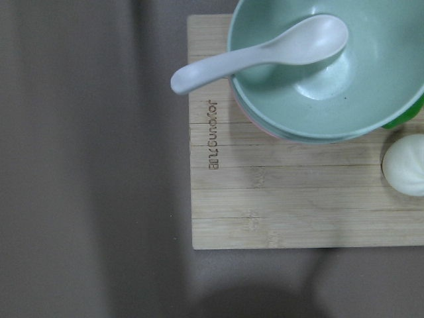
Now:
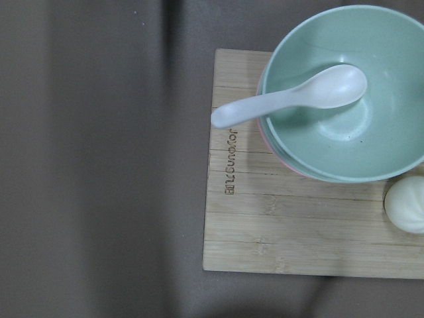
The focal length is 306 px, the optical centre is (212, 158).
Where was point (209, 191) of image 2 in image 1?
[193, 167]
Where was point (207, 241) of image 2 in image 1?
[194, 219]
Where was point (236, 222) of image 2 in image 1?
[224, 198]
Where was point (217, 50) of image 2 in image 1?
[189, 16]
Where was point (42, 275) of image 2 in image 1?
[33, 265]
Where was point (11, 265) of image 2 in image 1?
[2, 256]
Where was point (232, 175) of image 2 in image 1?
[215, 148]
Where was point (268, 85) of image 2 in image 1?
[234, 42]
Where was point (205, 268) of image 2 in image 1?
[194, 247]
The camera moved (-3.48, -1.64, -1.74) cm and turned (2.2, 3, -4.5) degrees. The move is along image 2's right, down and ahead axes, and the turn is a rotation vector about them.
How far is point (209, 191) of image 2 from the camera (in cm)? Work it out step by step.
Same point in image 1: (193, 167)
Lens distortion: small
With the camera's turn undone = (193, 167) rotated by (-2.2, -3, 4.5) degrees = (176, 177)
Shift in x = 176 − 209 = -33 px
Pixels from centre = 176 − 212 = -36 px
Depth = (focal length × move right − pixels from centre × move ahead) ÷ shift = (306 × (-3.48) − (-36) × (-1.74)) ÷ (-33) = (-1064.88 − 62.64) ÷ (-33) = -1127.52 ÷ (-33) = 34.2 cm
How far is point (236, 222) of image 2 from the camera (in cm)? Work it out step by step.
Same point in image 1: (224, 198)
Lens distortion: small
With the camera's turn undone = (224, 198) rotated by (-2.2, -3, 4.5) degrees = (204, 210)
Shift in x = 204 − 236 = -32 px
Pixels from centre = 204 − 212 = -8 px
Depth = (focal length × move right − pixels from centre × move ahead) ÷ shift = (306 × (-3.48) − (-8) × (-1.74)) ÷ (-32) = (-1064.88 − 13.92) ÷ (-32) = -1078.8 ÷ (-32) = 33.7 cm
